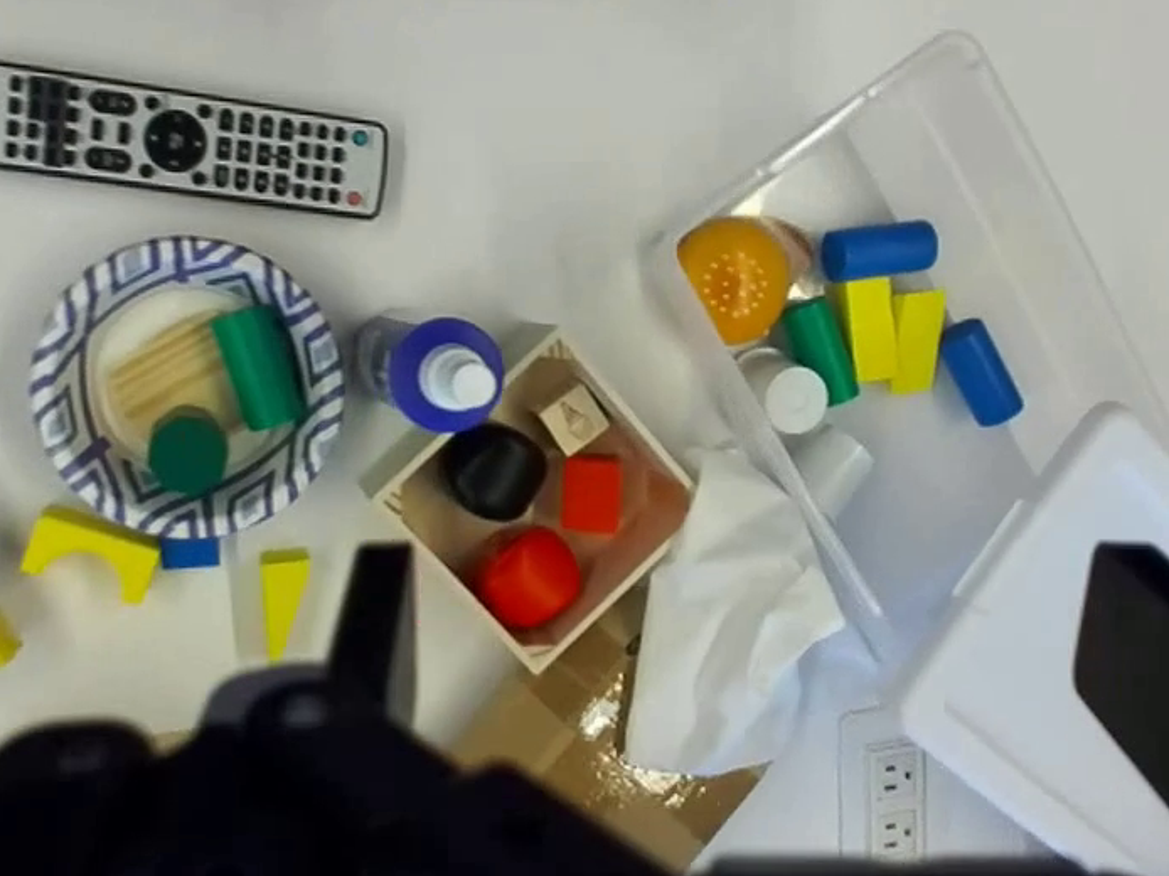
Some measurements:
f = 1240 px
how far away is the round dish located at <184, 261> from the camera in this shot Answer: 24.1 inches.
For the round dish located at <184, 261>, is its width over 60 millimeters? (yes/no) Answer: Yes.
